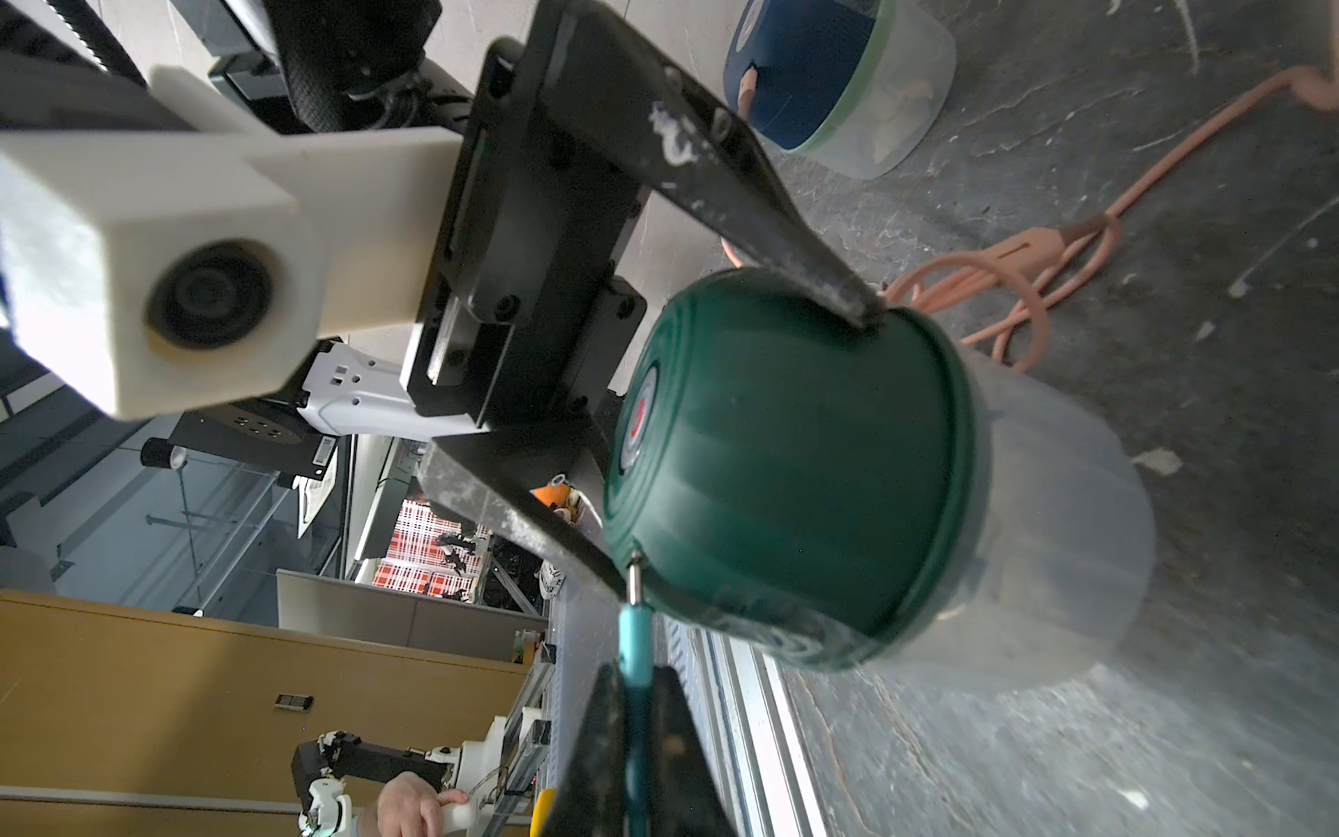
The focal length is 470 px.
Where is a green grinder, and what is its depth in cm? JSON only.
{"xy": [788, 489], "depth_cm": 8.6}
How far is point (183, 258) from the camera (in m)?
0.068
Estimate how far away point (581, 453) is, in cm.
17.2
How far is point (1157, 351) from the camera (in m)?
0.150
